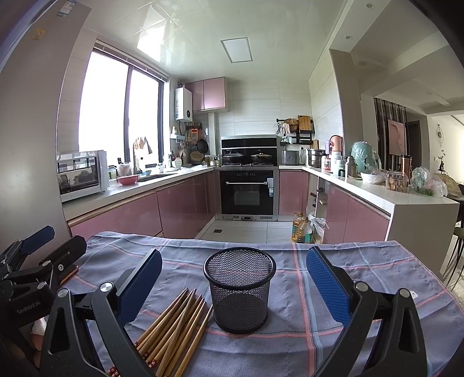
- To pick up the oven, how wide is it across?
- about 0.86 meters
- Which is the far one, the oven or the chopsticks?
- the oven
